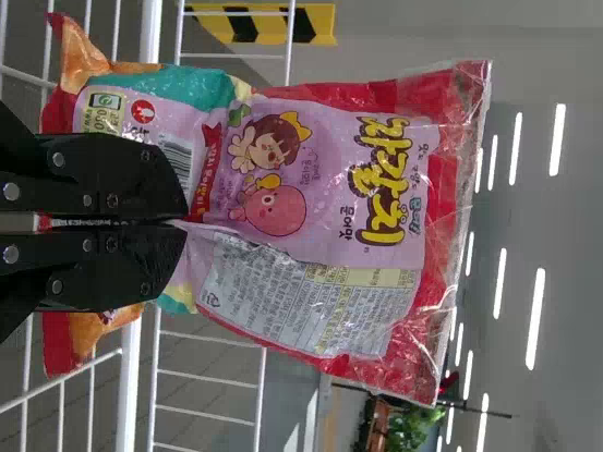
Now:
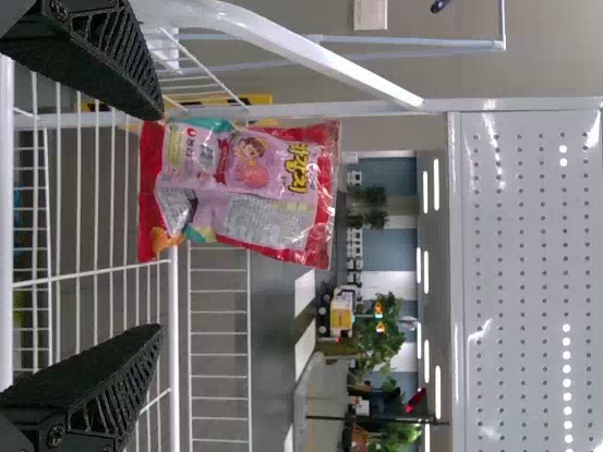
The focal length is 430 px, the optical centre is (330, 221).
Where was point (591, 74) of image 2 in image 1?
out of view
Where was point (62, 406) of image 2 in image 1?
on the gripper
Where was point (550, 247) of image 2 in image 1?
out of view
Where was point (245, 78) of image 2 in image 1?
out of view
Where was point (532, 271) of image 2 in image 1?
out of view
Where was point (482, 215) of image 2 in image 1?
out of view
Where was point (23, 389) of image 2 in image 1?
on the gripper
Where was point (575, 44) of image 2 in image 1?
out of view
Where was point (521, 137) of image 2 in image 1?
out of view
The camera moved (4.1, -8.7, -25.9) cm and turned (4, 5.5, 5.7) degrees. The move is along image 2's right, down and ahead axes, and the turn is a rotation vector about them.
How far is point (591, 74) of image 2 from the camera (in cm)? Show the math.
In image 1: out of view, so can't triangulate
Estimated depth ≈ 143.4 cm
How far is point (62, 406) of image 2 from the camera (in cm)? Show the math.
In image 1: it moves with the camera, so can't triangulate
Estimated depth ≈ 10.8 cm
